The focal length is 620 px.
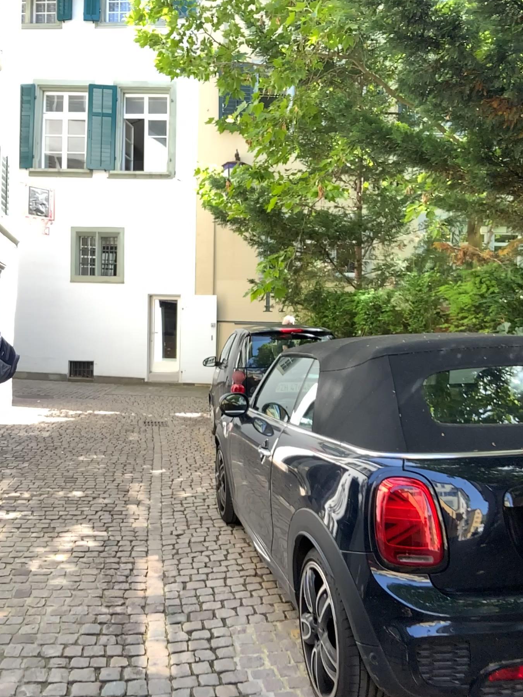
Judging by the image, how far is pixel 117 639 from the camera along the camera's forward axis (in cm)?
290

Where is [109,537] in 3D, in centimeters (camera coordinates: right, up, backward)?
(-105, -131, -430)

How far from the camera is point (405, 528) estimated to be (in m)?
2.02

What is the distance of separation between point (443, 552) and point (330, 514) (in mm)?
399

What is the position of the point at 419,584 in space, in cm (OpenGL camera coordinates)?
(50, -75, -197)

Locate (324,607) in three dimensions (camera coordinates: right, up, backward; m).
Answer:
(0.23, -0.95, -2.28)

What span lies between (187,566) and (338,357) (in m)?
1.88

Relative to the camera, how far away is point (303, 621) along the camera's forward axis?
254cm

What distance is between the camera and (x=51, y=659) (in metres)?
2.70

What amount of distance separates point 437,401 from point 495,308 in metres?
2.58

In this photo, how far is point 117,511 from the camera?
16.1ft

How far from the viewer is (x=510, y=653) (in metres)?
1.95

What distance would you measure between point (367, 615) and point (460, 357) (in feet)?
3.55

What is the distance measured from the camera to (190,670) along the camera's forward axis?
104 inches

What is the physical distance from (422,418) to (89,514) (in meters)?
3.33

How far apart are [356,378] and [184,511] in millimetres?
2853

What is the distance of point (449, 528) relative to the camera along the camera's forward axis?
6.61ft

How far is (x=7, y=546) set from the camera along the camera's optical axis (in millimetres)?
3993
